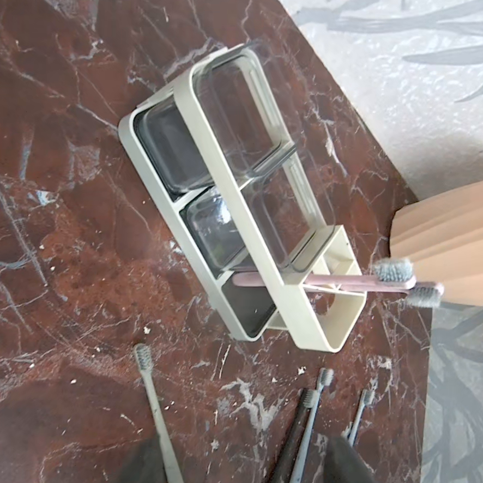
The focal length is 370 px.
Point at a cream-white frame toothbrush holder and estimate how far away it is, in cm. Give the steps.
Pixel: (318, 332)
Endpoints: (177, 76), (316, 350)
Apparent span = sqrt((316 - 177)^2 + (350 - 76)^2) = 307 px
Actual span: about 21.9 cm
Depth = focal length * actual span / apparent span = 370 * 21.9 / 307 = 26.4 cm
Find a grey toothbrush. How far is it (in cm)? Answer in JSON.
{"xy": [326, 375], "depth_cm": 46.1}
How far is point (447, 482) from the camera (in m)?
0.698
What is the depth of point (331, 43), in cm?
52.9
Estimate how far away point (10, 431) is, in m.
0.232
